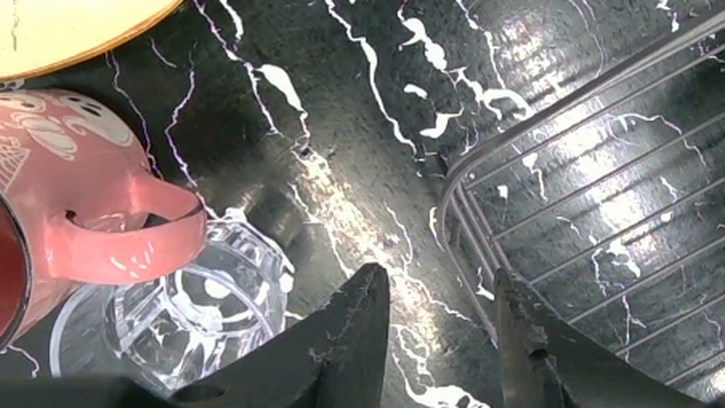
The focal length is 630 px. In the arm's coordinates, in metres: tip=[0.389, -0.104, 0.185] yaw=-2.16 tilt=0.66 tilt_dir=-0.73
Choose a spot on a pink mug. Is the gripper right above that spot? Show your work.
Pink mug: at (48, 190)
Going straight down, the gripper lands at: (410, 162)
Error right in the picture ~ -0.125 m
Error up in the picture ~ 0.007 m (as if seen from straight overhead; perspective puts the point's pixel below the landing spot)
Picture right, in the arm's axes = (cos(yaw), sin(yaw)) = (cos(-2.16), sin(-2.16)) = (-0.556, -0.831)
Picture up, in the arm's axes = (-sin(yaw), cos(yaw)) = (0.831, -0.556)
Move = error right * picture right + error up * picture up = -0.125 * (-0.556, -0.831) + 0.007 * (0.831, -0.556) = (0.075, 0.100) m
Target = tip + move = (0.389, -0.104) + (0.075, 0.100) = (0.464, -0.004) m
Distance to move = sqrt(0.075**2 + 0.100**2) = 0.125 m
Lined up (within 0.02 m)? 0.125 >= 0.02, so no
